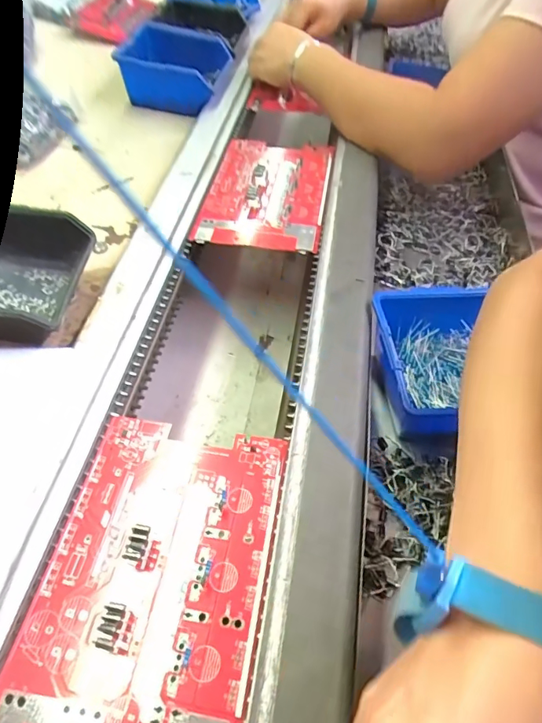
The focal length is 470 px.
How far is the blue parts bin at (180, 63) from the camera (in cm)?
66.0
